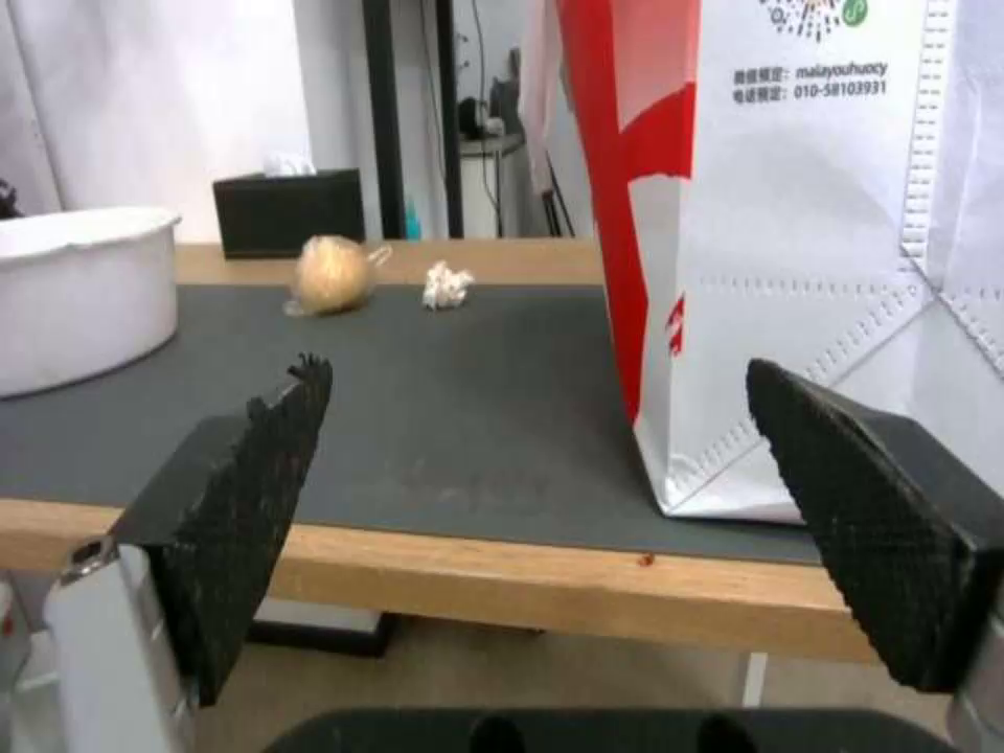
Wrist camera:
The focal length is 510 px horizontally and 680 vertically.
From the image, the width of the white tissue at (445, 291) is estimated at 47 millimeters.
